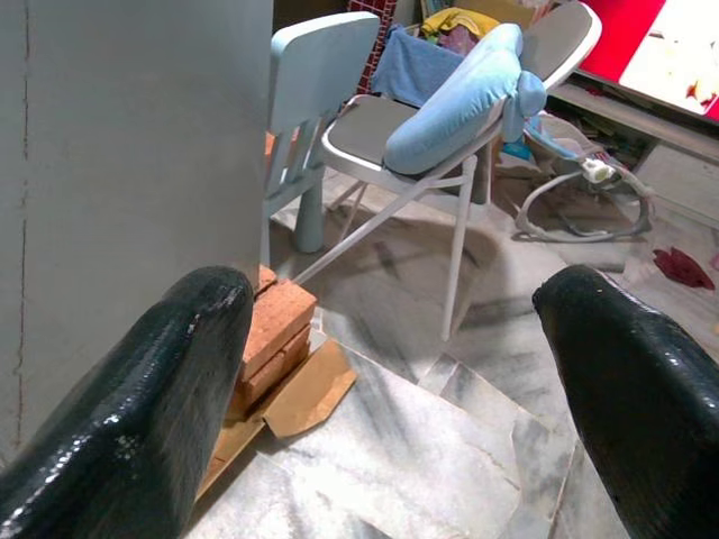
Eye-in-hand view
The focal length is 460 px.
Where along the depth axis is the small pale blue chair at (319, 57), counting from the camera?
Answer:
Around 80.8 cm.
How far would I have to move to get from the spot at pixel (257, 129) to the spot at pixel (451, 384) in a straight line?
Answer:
Around 72.3 cm.
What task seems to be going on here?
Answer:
Unclear; the gripper is open and empty
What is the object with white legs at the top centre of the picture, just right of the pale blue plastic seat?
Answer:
It is a chair with a white metal frame and a grey seat and back.
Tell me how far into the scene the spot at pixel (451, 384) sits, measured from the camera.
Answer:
Around 105.1 cm.
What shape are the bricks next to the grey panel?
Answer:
They are rectangular blocks.
